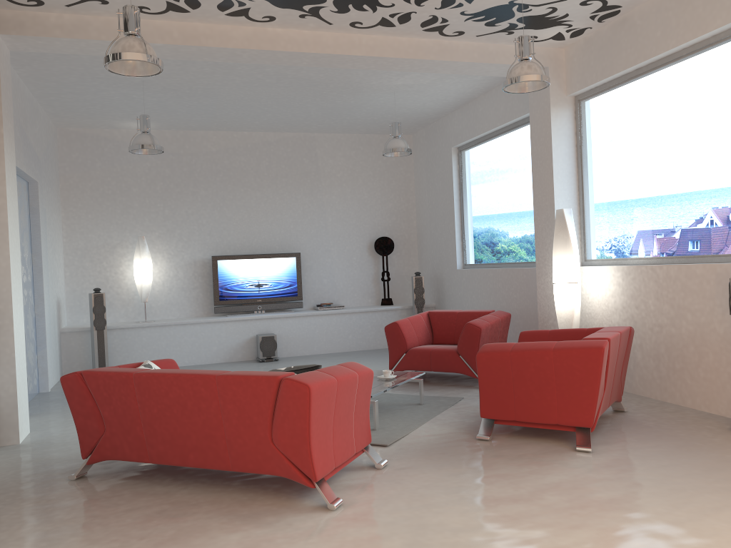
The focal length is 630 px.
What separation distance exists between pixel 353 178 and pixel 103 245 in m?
4.00

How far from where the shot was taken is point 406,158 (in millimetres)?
10731

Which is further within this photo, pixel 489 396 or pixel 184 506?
pixel 489 396

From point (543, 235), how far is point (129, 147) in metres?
4.64

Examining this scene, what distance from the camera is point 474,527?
3105mm

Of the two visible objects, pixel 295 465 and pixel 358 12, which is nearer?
pixel 295 465

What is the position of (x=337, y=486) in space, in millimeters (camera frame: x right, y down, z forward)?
(-168, 1269, 3781)

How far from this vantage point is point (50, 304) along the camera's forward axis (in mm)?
7910

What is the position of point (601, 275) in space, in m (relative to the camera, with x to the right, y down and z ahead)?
(2.34, 0.01, 6.27)

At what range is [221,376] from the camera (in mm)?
3535

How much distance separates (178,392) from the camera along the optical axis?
3671 millimetres

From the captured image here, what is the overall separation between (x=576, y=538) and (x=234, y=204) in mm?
7905

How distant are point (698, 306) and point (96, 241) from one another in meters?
7.86

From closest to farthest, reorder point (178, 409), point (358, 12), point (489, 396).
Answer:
point (178, 409) < point (489, 396) < point (358, 12)

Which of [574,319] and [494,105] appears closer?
[574,319]

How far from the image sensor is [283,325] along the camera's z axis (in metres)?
9.49

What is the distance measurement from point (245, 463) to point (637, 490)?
7.17 feet

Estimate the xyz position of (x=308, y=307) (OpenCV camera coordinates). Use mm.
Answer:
(-916, 547, 10217)

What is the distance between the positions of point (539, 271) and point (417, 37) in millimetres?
2792

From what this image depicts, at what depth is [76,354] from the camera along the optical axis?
340 inches

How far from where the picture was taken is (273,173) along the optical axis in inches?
396

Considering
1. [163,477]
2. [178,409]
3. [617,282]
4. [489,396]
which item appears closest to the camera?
[178,409]

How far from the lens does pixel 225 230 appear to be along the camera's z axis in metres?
9.82
